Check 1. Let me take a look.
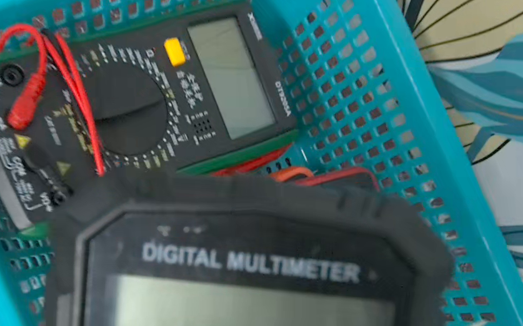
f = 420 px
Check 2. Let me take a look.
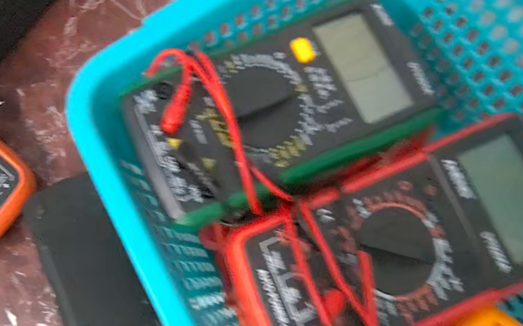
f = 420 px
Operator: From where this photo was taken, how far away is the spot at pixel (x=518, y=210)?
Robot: The spot at pixel (x=518, y=210) sits about 0.244 metres away.
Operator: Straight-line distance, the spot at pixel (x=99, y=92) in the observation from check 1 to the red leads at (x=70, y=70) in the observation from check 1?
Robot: Estimated: 0.016 metres.
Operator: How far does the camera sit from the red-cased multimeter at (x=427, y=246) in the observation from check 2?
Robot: Approximately 0.230 metres.
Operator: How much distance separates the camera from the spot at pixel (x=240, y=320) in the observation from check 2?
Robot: 0.231 metres from the camera.
